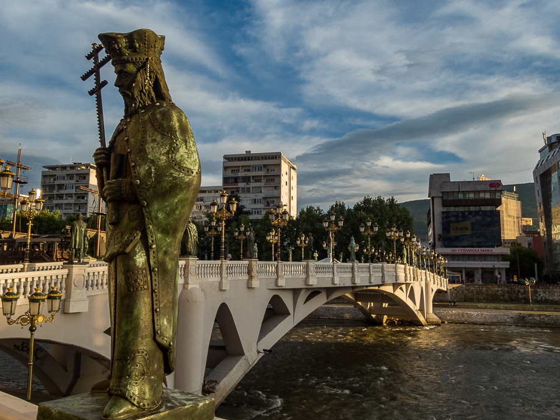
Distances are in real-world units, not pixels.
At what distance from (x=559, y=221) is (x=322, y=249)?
47.2 metres

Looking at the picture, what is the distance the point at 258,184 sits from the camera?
80.0 m

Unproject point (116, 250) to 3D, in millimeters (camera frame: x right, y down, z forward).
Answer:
(-1216, 305, 3282)

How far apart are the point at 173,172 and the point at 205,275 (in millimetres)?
12233

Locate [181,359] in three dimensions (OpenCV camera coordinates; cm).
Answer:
(-299, 458, 1342)

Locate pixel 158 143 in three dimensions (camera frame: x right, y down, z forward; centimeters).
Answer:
(-93, -51, 339)

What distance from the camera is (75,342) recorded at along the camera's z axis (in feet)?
33.5

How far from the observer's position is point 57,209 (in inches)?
3079

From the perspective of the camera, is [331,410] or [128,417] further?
[331,410]

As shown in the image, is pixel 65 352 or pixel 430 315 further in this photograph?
pixel 430 315

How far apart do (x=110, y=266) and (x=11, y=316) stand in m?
6.44

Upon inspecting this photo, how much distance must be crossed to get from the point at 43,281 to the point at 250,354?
1049 centimetres

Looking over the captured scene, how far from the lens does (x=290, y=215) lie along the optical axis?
225 ft

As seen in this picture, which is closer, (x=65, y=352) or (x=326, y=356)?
(x=65, y=352)

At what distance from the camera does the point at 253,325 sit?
59.5 feet

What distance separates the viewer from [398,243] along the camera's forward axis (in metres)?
57.6

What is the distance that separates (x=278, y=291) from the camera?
20207 mm

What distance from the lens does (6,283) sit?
888 cm

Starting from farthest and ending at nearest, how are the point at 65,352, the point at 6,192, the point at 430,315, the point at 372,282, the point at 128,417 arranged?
the point at 430,315 → the point at 372,282 → the point at 65,352 → the point at 6,192 → the point at 128,417

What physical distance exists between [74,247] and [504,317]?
1719 inches

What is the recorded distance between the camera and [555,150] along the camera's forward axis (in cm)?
7968

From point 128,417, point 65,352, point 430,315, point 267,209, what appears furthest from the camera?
point 267,209

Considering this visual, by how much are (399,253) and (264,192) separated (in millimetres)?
30316
